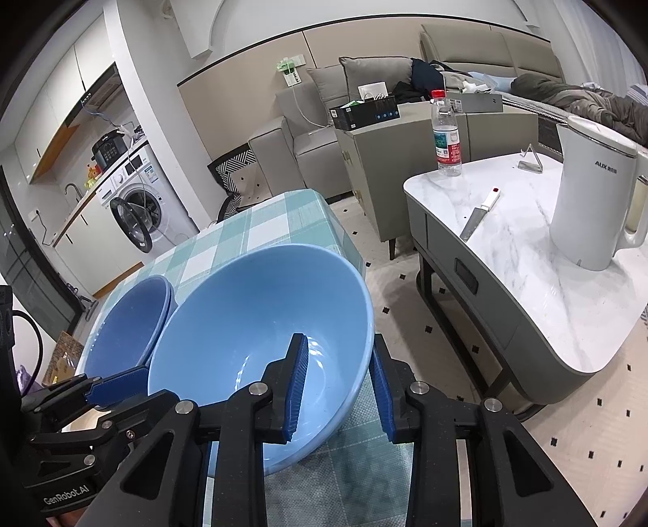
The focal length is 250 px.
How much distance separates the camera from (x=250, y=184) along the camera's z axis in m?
1.912

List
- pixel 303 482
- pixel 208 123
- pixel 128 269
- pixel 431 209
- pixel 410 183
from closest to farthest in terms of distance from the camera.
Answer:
pixel 303 482 → pixel 431 209 → pixel 410 183 → pixel 208 123 → pixel 128 269

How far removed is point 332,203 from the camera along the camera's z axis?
1374 millimetres

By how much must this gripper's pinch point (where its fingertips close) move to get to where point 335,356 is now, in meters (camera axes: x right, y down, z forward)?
(-0.001, 0.018, 0.042)

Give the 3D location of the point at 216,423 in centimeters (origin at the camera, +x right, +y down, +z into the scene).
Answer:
(-3.9, 4.7, 6.5)

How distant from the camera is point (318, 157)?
114.3cm

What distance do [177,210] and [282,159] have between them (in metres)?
0.848

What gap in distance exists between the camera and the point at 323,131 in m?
1.355

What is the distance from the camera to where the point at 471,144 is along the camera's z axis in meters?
0.594

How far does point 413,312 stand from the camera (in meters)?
0.742

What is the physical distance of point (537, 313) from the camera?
247mm

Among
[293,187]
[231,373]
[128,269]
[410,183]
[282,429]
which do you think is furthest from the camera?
[128,269]

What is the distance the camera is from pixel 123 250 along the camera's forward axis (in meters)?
1.535

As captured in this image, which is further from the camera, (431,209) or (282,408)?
(431,209)

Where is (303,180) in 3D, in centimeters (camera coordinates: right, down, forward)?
(-16.6, -52.8, 122.9)

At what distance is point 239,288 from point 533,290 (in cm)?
37.2

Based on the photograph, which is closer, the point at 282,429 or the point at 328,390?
the point at 282,429

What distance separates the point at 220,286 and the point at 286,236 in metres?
0.194

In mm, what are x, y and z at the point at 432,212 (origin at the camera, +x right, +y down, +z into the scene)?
(197, -138, 462)

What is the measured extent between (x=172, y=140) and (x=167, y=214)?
1.674 ft

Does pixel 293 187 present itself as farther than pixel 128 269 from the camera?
No

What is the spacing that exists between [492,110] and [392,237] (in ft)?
1.900

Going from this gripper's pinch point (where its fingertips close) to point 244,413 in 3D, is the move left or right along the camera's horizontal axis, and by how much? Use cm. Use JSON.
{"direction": "left", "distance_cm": 3.0}

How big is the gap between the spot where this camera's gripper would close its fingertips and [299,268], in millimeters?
82

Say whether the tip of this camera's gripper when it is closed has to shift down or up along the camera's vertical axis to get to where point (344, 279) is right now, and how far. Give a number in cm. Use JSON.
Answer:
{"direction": "up", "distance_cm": 3.7}

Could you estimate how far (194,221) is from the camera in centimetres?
150.2

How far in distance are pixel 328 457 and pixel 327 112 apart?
1767 millimetres
